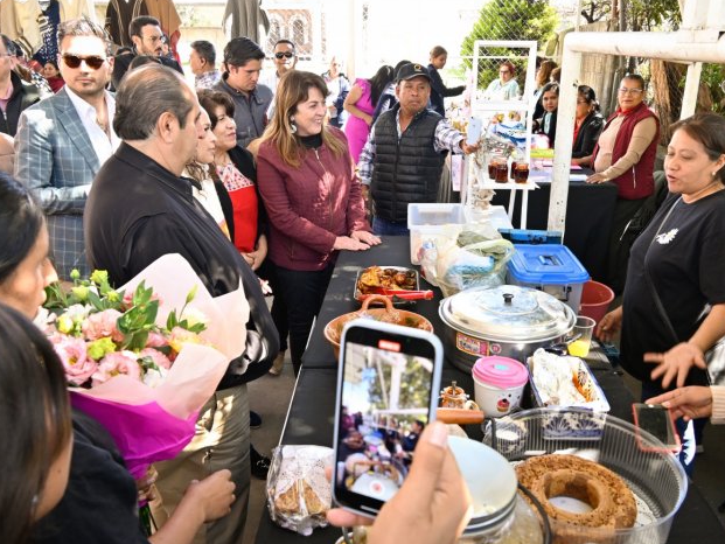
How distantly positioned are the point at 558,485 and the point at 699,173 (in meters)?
1.56

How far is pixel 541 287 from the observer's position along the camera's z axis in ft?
7.40

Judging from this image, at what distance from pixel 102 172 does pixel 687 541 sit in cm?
191

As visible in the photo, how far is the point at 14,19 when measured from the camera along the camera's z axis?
7613 mm

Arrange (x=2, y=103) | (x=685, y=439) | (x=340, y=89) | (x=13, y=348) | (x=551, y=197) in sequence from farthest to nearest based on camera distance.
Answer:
1. (x=340, y=89)
2. (x=2, y=103)
3. (x=551, y=197)
4. (x=685, y=439)
5. (x=13, y=348)

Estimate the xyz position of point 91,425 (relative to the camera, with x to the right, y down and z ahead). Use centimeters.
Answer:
(-51, 29, 111)

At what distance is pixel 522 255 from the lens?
7.96ft

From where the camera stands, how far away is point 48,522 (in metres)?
0.90

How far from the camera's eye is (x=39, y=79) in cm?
671

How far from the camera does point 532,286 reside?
7.43 ft

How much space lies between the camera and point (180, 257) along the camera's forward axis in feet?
5.37

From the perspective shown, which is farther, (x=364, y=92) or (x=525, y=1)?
(x=525, y=1)

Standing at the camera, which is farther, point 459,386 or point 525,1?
point 525,1

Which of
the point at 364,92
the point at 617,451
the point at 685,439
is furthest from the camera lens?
the point at 364,92

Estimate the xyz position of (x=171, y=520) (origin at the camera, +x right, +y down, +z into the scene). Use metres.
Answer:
(-0.46, 0.59, 1.39)

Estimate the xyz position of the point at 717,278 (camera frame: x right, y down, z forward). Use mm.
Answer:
(1341, 24, 2098)

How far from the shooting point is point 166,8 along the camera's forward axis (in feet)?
24.7

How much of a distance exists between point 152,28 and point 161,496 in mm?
4901

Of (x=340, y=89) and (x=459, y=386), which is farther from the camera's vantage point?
(x=340, y=89)

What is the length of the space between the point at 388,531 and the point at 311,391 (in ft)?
3.62

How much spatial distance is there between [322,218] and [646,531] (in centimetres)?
245

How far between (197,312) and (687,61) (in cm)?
186

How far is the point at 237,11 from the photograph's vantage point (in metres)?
7.76
